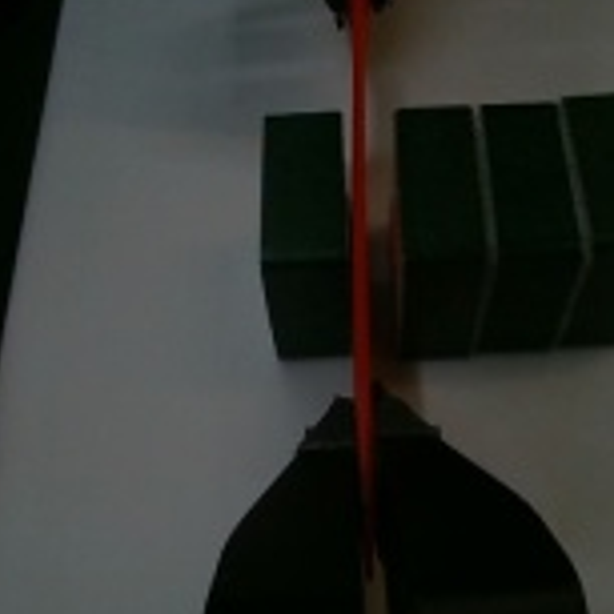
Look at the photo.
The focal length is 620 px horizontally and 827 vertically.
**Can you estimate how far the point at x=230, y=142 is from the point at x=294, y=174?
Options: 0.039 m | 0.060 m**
0.060 m

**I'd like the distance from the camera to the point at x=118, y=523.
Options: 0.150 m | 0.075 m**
0.150 m

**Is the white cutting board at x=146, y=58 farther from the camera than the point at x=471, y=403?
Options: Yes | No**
Yes

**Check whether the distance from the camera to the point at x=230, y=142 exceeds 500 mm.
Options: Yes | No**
No

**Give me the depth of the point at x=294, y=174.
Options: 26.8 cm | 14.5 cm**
14.5 cm

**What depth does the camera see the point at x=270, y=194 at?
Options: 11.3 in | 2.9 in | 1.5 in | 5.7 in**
5.7 in

